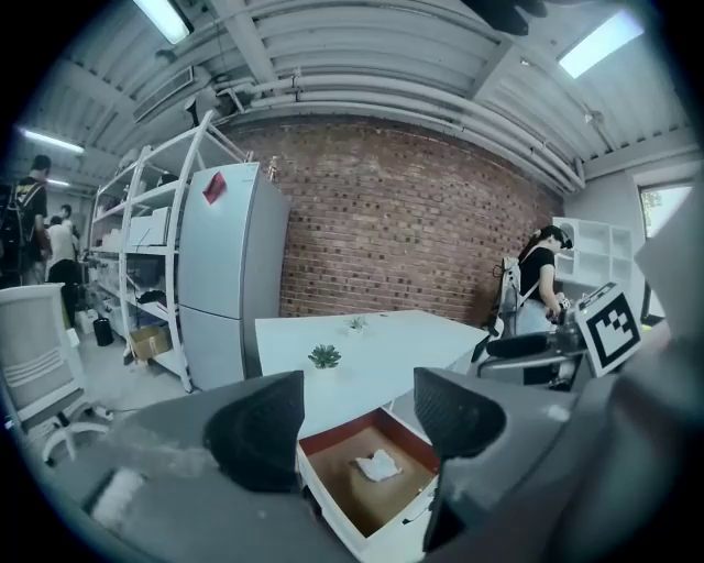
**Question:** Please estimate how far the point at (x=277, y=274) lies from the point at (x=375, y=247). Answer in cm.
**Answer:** Around 78.3 centimeters, point to point.

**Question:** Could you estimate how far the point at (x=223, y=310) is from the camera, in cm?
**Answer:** That's 74.2 centimeters.

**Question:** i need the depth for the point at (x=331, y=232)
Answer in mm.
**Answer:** 1268 millimeters or so.

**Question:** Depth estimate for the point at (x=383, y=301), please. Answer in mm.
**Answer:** Around 1319 millimeters.

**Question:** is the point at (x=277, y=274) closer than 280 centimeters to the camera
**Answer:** yes

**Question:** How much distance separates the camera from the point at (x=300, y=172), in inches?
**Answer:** The point at (x=300, y=172) sits about 47.9 inches away.

